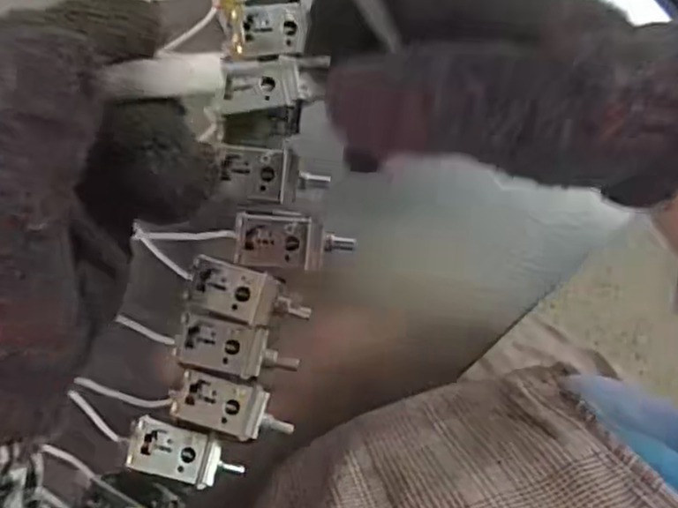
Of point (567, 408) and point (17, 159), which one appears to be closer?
point (17, 159)

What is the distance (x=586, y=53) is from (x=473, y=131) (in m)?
0.035

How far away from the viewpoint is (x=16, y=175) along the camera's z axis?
0.576 feet

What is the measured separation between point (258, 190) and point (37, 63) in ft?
0.443

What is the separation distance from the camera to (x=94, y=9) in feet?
0.645

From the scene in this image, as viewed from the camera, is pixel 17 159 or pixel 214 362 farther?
pixel 214 362

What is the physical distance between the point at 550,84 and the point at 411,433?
0.154 meters

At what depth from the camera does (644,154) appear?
20.2 cm

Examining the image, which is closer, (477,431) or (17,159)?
(17,159)

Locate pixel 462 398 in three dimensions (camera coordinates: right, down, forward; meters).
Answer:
(0.052, 0.061, 0.293)

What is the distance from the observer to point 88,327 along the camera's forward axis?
0.226 meters

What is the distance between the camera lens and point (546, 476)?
22.9 cm

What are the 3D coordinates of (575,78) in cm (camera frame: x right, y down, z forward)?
(6.2, -4.6, 18.1)

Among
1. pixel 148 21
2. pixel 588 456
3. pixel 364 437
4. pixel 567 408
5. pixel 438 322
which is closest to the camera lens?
pixel 148 21

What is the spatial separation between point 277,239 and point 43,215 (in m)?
0.125

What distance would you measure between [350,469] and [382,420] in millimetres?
37

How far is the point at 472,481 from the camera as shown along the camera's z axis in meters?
0.236

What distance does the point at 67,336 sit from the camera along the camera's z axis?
0.216 meters

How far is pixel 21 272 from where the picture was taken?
18.6 centimetres

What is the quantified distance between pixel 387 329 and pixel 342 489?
0.151 m

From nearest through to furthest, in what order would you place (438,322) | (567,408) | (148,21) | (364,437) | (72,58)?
(72,58) < (148,21) < (567,408) < (364,437) < (438,322)

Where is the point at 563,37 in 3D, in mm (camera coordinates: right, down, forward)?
(60, -58, 185)

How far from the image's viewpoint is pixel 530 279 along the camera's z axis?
37.4cm
